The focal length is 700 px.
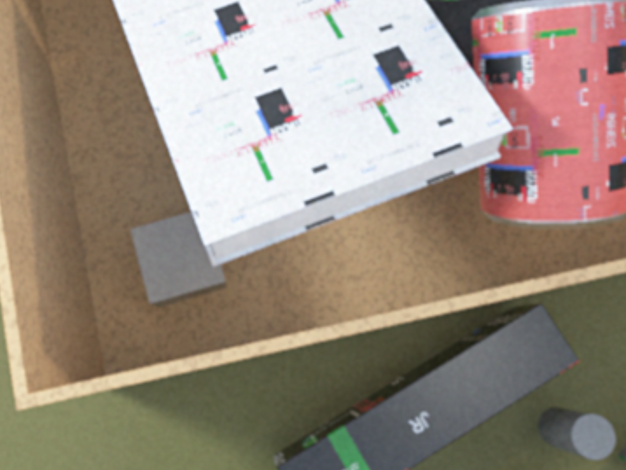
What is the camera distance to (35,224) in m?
0.349

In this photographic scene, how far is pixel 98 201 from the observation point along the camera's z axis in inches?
18.29

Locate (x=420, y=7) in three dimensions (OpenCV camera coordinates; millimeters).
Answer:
(53, -113, 345)

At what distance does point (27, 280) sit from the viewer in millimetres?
314

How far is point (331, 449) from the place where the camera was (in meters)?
0.415

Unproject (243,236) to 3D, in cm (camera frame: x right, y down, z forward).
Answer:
(-3.1, 0.1, 30.6)

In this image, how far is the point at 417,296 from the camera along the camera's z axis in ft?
1.562

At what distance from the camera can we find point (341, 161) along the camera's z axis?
308mm

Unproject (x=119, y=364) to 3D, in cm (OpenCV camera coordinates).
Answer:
(-12.6, 8.4, 45.0)

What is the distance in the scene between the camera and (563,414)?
449mm

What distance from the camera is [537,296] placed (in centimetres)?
48.7

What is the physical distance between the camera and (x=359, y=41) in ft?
1.105
